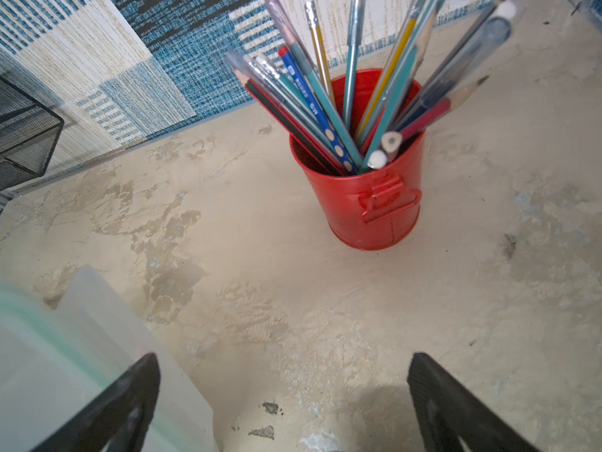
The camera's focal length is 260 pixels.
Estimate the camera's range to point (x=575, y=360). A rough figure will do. 7 inches
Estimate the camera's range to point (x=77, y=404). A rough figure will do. 6 inches
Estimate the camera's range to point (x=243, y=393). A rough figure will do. 10 inches
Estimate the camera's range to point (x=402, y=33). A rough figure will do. 7 inches
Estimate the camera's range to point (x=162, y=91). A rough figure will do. 18 inches
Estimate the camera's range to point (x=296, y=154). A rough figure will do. 8 inches
